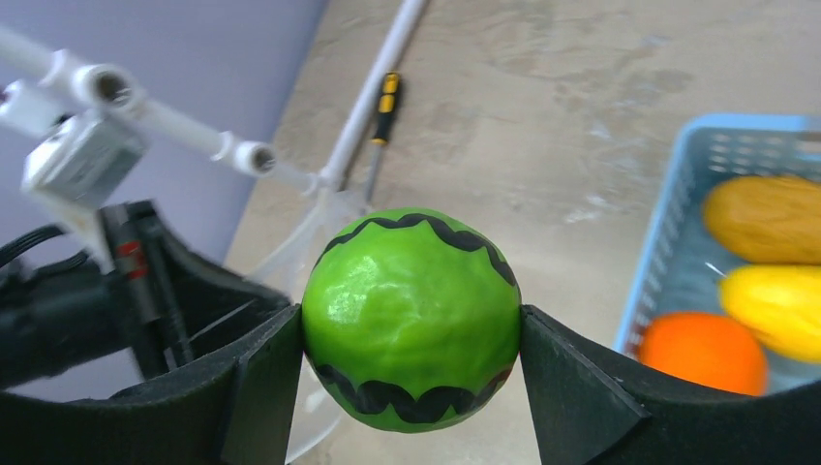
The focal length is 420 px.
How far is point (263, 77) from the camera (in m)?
0.721
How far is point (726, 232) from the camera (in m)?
0.293
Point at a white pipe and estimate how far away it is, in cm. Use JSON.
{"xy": [391, 50], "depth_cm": 58.0}
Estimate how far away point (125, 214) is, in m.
0.231
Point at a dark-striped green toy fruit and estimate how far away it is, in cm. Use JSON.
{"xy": [411, 300], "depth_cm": 11.6}
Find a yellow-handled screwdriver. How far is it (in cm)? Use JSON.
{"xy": [388, 104], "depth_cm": 55.4}
